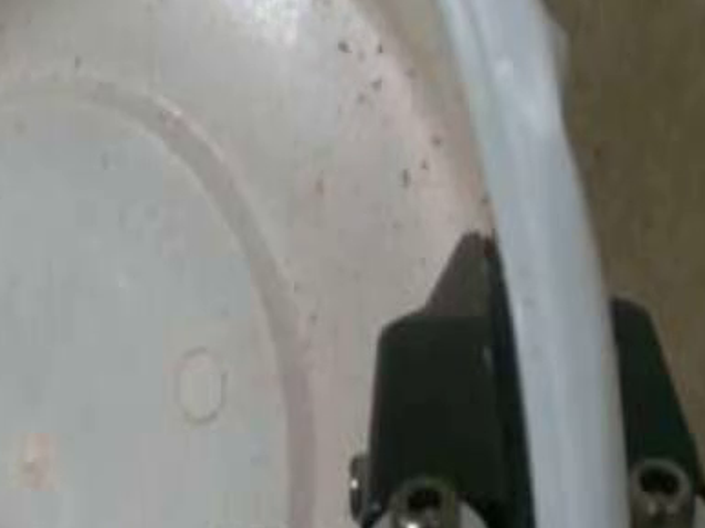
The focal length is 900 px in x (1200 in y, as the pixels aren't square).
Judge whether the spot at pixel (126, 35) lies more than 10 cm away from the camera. Yep.
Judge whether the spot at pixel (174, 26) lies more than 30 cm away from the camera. Nope.
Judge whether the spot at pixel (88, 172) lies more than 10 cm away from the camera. Yep.
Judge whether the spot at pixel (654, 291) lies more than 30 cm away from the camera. Yep.
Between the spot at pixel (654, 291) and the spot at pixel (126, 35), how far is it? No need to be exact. It comes to 56 cm.
